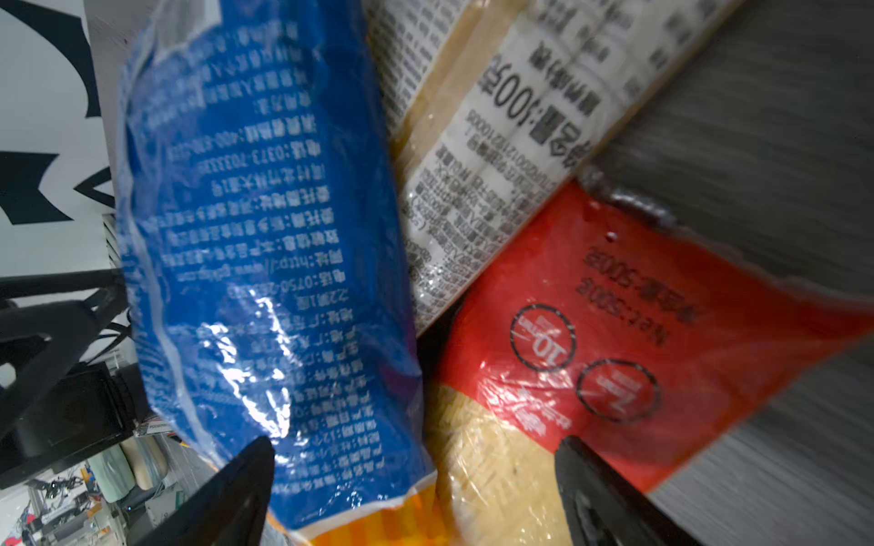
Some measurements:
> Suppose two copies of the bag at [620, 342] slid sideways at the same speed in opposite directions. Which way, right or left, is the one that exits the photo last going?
Left
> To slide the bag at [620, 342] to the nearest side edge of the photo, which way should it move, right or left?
Right
